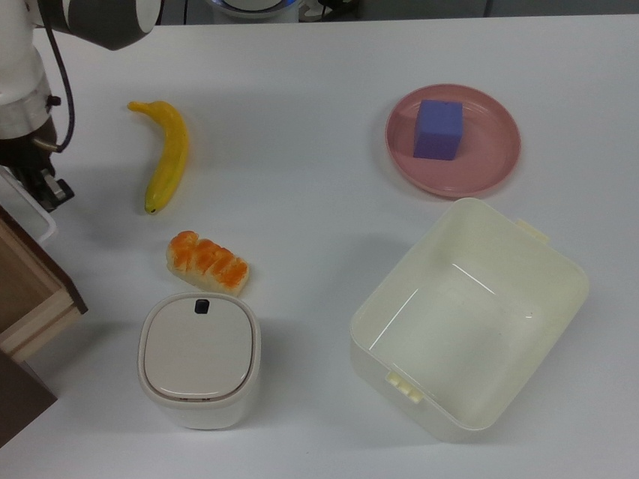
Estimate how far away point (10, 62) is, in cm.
57.0
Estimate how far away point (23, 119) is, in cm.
62.9
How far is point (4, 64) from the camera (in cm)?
56.7
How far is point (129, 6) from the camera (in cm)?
58.5
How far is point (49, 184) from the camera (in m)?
0.723
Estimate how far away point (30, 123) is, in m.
0.638
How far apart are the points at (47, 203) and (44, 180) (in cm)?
3.7
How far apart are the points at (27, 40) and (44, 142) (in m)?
0.131
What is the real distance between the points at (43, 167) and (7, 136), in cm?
7.1
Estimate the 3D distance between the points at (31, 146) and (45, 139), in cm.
1.6
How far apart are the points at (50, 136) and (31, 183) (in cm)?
8.0
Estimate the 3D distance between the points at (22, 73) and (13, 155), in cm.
10.8
